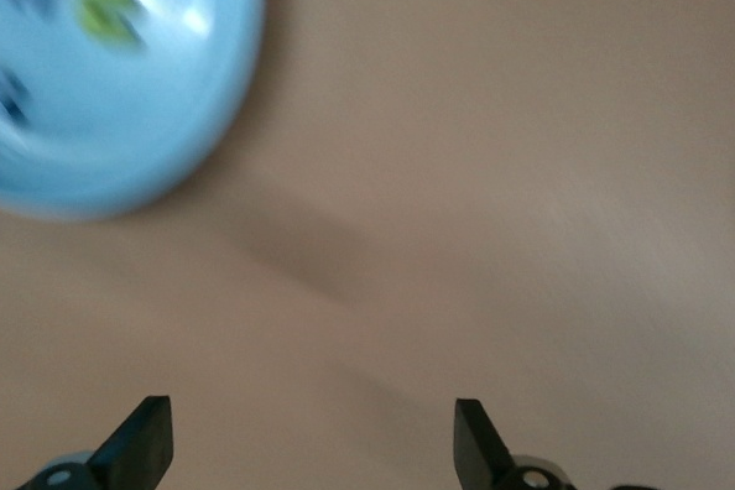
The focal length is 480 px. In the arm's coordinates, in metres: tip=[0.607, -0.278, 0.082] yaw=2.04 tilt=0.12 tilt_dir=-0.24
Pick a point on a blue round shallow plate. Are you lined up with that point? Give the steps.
Blue round shallow plate: at (100, 58)
Going straight down, the gripper lands at: (335, 335)
Gap right in the picture: about -0.106 m
Gap up in the picture: about 0.139 m
Picture right, in the arm's axes = (cos(yaw), sin(yaw)) = (cos(2.04), sin(2.04)) = (-0.452, 0.892)
Picture up, in the arm's axes = (-sin(yaw), cos(yaw)) = (-0.892, -0.452)
Move = gap right * picture right + gap up * picture up = -0.106 * (-0.452, 0.892) + 0.139 * (-0.892, -0.452) = (-0.076, -0.157) m
New position = tip + move = (0.607, -0.278) + (-0.076, -0.157) = (0.531, -0.435) m
Length of the move = sqrt((-0.076)^2 + (-0.157)^2) = 0.174 m
Lined up (within 0.02 m)? 0.174 >= 0.02, so no
